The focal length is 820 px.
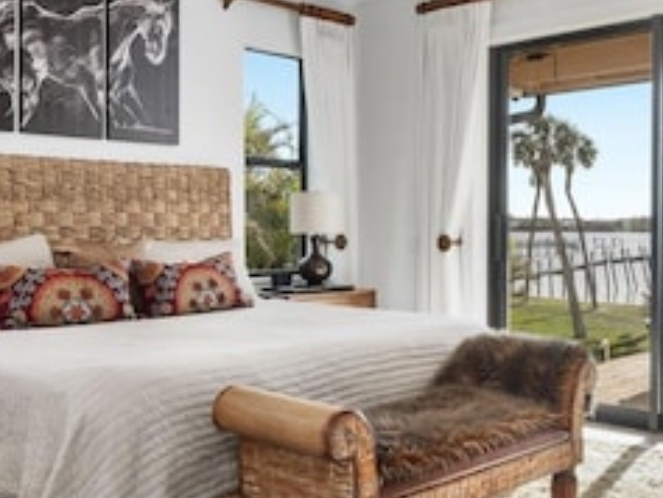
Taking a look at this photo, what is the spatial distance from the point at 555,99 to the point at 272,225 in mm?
1990

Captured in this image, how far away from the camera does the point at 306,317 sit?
370 cm

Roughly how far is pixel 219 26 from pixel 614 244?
8.92 ft

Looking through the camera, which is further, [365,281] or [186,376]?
[365,281]

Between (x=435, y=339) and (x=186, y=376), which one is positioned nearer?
(x=186, y=376)

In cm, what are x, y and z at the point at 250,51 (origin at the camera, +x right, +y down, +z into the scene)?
(-51, -128, 535)

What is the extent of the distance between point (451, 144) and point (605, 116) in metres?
0.98

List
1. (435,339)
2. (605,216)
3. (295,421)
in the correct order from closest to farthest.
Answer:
(295,421) → (435,339) → (605,216)

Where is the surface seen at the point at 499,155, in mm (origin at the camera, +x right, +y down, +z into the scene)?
(1100, -609, 5239)

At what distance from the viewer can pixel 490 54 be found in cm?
523

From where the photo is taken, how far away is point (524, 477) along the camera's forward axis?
264 centimetres

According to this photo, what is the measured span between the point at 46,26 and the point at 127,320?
5.52ft

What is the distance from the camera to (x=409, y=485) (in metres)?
2.28

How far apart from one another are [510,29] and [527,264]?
1.47 m

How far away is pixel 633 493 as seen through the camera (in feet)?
10.9

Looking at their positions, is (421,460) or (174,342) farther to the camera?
(174,342)

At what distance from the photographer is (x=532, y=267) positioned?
5.11 m

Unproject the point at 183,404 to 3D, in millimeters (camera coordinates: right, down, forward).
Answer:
(-405, 431, 2348)

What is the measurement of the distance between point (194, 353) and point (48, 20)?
8.17ft

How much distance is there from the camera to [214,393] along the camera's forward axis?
95.0 inches

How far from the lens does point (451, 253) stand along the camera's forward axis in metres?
5.25

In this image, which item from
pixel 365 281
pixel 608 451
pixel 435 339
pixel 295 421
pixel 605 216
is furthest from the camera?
pixel 365 281

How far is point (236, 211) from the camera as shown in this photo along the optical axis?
5200 mm
